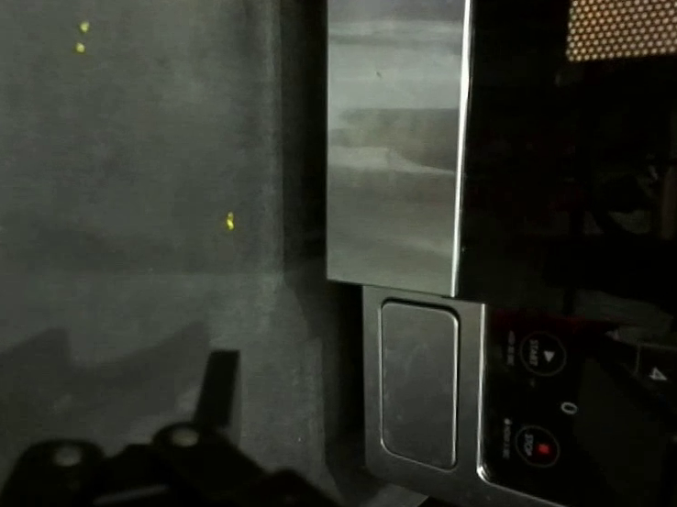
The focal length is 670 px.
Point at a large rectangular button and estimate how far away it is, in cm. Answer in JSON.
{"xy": [420, 386], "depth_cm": 26.7}
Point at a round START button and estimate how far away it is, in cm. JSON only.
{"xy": [543, 357], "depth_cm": 23.7}
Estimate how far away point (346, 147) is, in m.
0.236
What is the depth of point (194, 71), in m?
0.225
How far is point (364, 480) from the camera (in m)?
0.339
